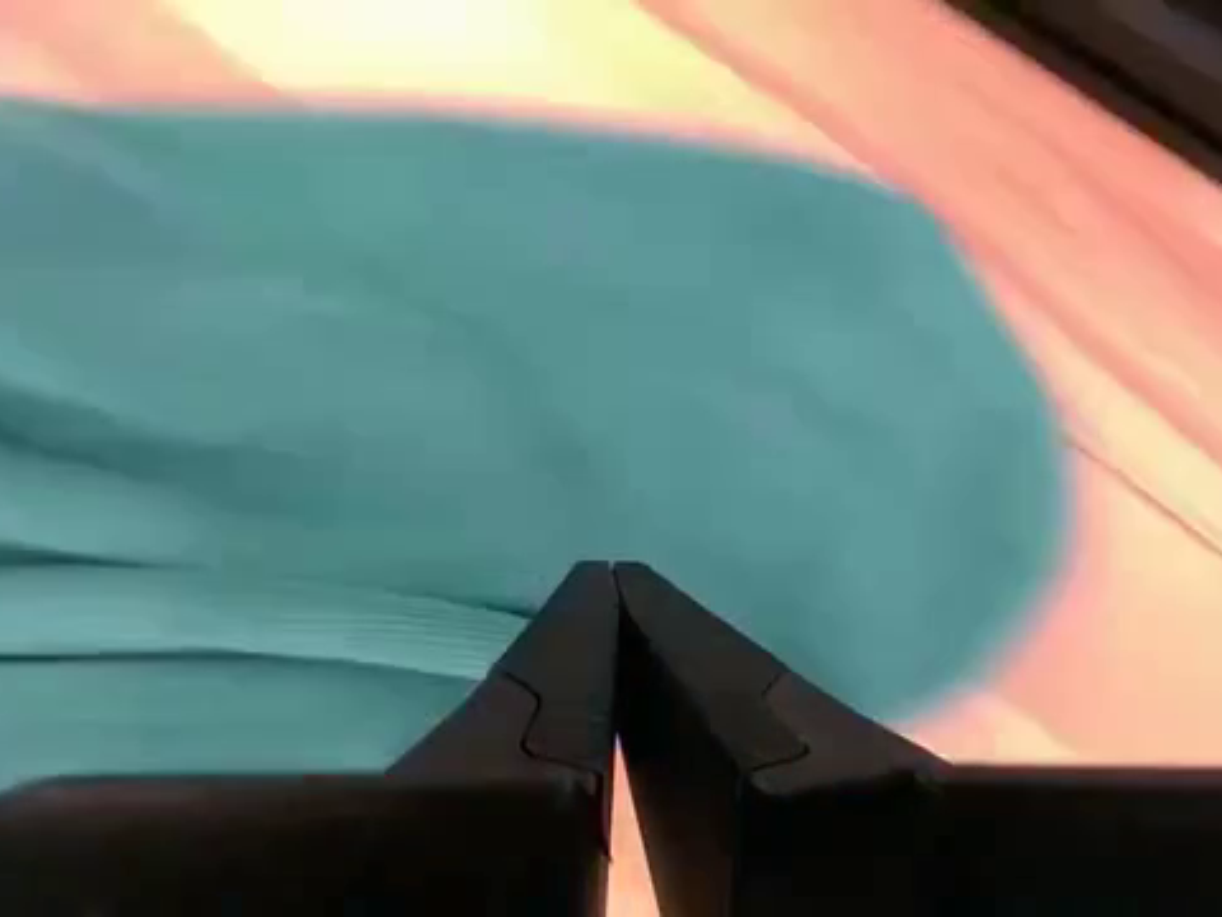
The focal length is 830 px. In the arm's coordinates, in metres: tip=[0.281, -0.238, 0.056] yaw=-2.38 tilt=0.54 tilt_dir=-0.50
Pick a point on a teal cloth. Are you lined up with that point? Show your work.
Teal cloth: pixel (217, 383)
Where the gripper would land: (651, 597)
Gap right in the picture ≈ -0.094 m
Gap up in the picture ≈ 0.047 m
Picture right, in the arm's axes = (cos(yaw), sin(yaw)) = (cos(-2.38), sin(-2.38)) = (-0.724, -0.690)
Picture up, in the arm's axes = (-sin(yaw), cos(yaw)) = (0.690, -0.724)
Move = gap right · picture right + gap up · picture up = -0.094 · (-0.724, -0.690) + 0.047 · (0.690, -0.724) = (0.100, 0.031) m
Goal = tip + move = (0.281, -0.238) + (0.100, 0.031) = (0.381, -0.207) m
Length of the move = √(0.100² + 0.031²) = 0.105 m
Lined up (within 0.02 m)? 0.105 ≥ 0.02, so no
